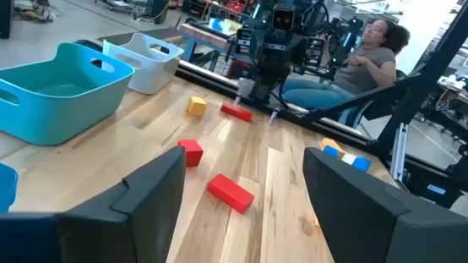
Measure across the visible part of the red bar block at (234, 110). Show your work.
True size ≈ 7.2 cm
Opposite edges: (222, 106), (251, 117)
Apparent size = sqrt((251 - 222)^2 + (117 - 106)^2) = 31 px
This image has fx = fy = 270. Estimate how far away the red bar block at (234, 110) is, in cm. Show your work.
Distance from the camera = focal length * true size / apparent size = 270 * 7.2 / 31 = 62.7 cm
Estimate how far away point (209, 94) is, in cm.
72.3
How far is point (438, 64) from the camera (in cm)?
65.2
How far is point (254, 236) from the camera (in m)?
0.328
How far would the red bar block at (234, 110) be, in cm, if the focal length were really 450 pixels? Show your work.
Distance from the camera = focal length * true size / apparent size = 450 * 7.2 / 31 = 104.5 cm
